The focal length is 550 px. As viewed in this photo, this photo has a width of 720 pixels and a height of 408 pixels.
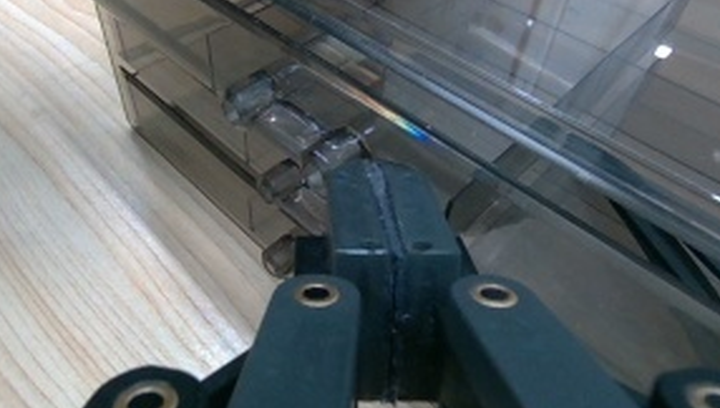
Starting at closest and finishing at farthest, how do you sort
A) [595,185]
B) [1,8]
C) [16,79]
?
[595,185], [16,79], [1,8]

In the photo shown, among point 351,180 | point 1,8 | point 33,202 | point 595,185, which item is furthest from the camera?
point 1,8

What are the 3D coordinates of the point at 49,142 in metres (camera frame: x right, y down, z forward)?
(-0.131, -0.026, 0.220)

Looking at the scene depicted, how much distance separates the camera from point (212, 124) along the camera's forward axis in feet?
0.56

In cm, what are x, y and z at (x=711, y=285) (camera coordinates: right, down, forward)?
(4.2, 1.0, 6.8)

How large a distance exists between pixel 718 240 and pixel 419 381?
42 mm

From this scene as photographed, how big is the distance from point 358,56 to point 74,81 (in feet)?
0.68

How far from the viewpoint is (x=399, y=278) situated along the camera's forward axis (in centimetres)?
7.7

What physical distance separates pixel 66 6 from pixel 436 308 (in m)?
0.30

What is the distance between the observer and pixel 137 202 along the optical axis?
0.673 feet

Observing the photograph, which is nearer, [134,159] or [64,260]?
[64,260]

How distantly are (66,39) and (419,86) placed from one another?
251 mm

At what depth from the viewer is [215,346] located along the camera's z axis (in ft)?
0.57

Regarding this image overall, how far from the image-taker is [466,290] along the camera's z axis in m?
0.07

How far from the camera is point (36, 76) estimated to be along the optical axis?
9.70 inches

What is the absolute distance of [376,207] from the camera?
0.287 feet

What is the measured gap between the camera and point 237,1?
0.11 metres

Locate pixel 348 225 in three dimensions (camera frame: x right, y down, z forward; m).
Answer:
(-0.002, 0.003, 0.083)

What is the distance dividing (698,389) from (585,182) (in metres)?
0.03

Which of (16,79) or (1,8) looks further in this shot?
(1,8)

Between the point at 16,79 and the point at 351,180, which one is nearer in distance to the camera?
the point at 351,180

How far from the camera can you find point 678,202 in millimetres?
70
